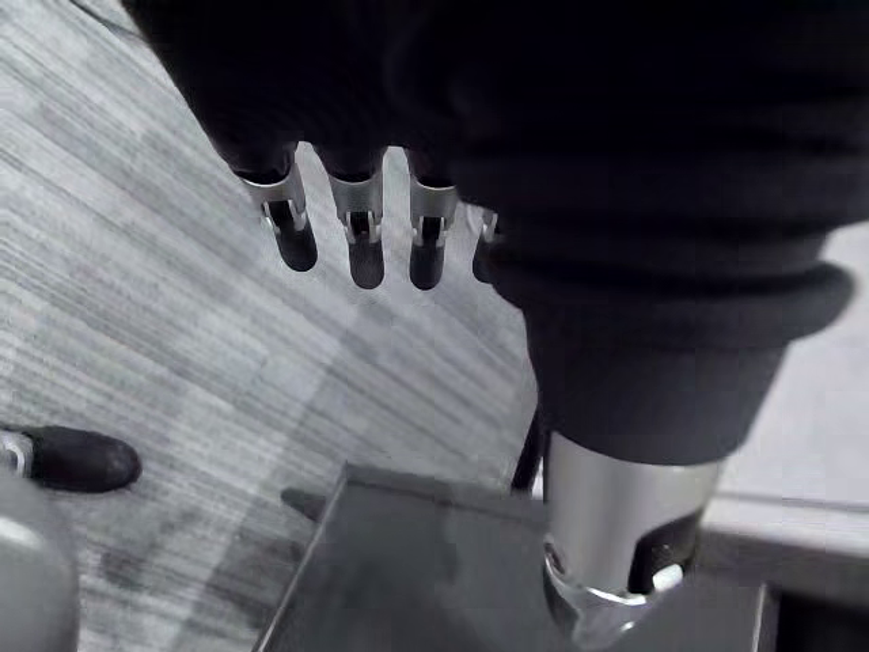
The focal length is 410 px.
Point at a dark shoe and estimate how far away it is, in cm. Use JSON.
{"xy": [74, 461], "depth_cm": 46.3}
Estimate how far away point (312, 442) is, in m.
0.622
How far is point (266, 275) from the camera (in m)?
0.611
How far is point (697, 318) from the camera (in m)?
0.053
